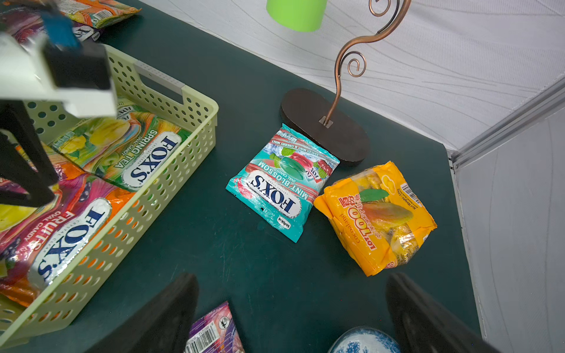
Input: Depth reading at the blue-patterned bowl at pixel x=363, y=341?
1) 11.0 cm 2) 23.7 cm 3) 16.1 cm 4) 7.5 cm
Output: 2
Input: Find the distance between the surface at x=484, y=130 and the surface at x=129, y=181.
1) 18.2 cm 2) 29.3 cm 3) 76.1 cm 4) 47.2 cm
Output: 3
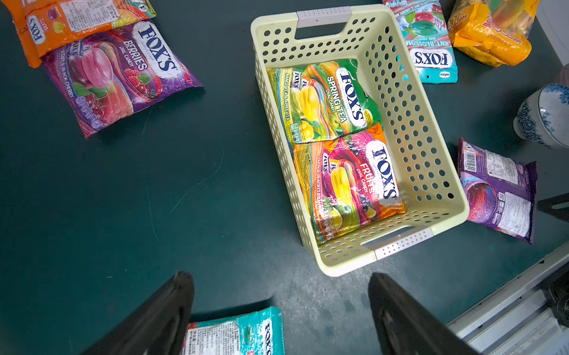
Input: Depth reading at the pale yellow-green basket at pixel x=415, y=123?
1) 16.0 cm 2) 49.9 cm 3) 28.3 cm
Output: 3
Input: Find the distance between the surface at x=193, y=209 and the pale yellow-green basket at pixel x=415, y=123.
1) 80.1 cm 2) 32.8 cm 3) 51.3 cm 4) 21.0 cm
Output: 2
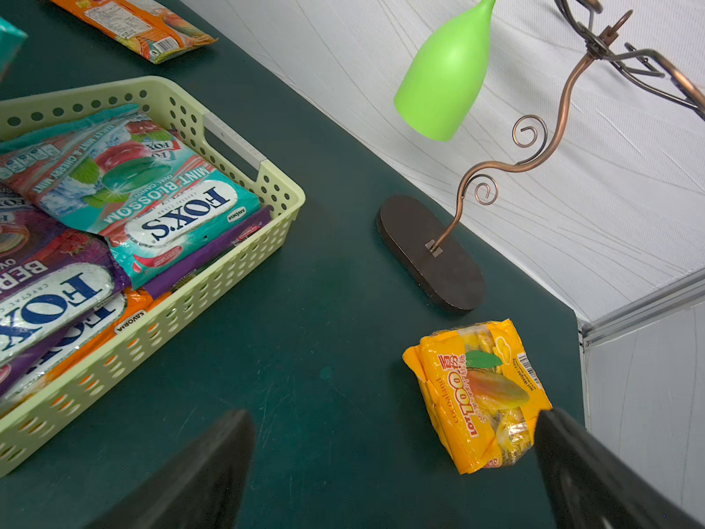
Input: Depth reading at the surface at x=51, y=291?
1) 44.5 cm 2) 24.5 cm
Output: 2
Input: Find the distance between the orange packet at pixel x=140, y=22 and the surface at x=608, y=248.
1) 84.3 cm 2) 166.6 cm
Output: 1
